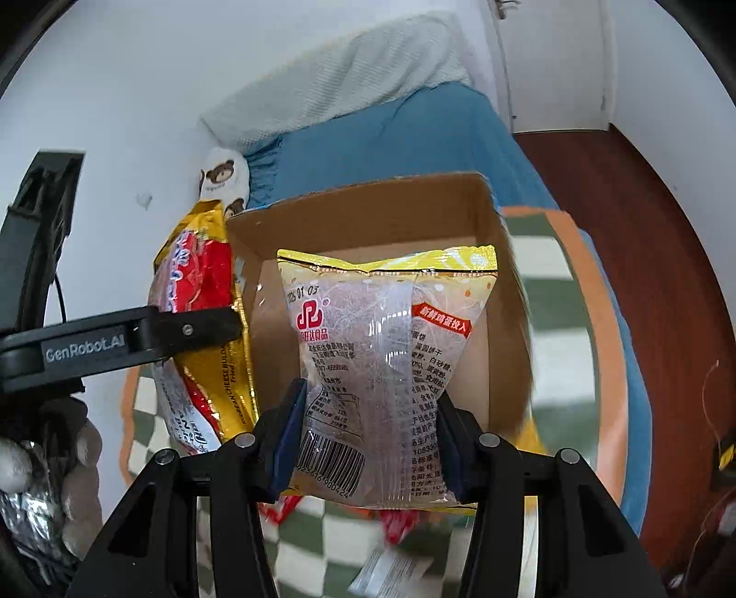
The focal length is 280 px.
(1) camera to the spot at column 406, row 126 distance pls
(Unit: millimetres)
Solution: 1205 millimetres
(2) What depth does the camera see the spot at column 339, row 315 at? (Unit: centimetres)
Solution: 10 centimetres
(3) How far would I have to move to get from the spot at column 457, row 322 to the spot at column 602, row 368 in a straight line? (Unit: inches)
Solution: 13 inches
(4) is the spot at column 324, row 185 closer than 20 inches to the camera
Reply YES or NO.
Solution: NO
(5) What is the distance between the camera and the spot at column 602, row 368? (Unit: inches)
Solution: 10 inches
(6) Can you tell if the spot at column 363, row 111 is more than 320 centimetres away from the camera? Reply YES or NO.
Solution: NO
